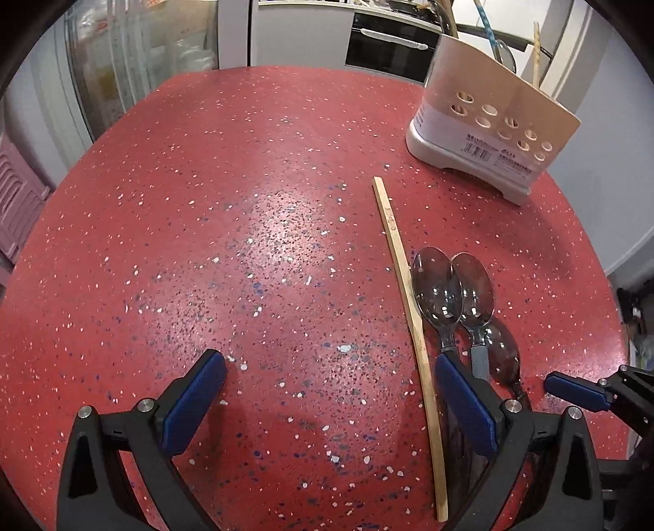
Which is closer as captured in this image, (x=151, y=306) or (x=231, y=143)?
(x=151, y=306)

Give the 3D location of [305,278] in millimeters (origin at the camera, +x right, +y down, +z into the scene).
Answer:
(-14, 0, 144)

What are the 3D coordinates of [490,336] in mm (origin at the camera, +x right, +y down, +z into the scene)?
(99, 35, 131)

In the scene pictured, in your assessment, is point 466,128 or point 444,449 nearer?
point 444,449

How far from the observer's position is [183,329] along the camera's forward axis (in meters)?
0.12

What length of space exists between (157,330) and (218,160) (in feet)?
0.50

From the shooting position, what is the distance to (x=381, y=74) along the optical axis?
131.9cm

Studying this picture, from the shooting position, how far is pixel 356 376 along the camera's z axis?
12.0cm

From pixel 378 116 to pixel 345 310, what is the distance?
10.24 inches

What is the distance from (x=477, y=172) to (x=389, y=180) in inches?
3.94

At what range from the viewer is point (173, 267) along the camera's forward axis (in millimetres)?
137

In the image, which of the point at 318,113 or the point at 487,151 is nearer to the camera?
the point at 487,151

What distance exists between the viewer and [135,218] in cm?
15.2

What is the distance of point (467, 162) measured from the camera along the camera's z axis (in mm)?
201

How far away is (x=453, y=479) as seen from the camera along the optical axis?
3.55 inches

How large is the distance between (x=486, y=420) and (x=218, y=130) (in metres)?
0.31

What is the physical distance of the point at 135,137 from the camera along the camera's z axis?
21.0 cm

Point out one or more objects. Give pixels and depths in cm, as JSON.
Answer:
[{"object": "chopstick", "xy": [408, 302], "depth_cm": 13.9}]
